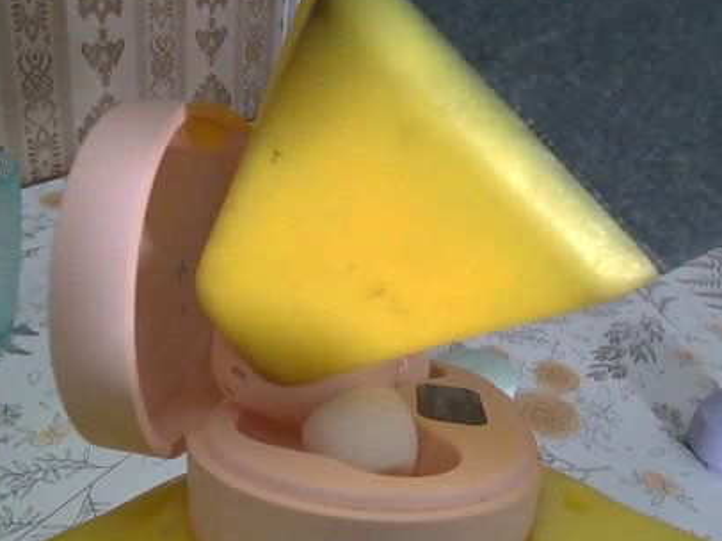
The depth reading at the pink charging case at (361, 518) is 59 millimetres.
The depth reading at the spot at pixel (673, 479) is 352 millimetres.
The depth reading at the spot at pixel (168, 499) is 78 millimetres.
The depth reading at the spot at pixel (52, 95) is 583 millimetres.
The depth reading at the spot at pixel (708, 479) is 356 millimetres.
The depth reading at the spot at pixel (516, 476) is 67 millimetres.
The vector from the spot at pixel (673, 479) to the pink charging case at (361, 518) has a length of 344 millimetres.
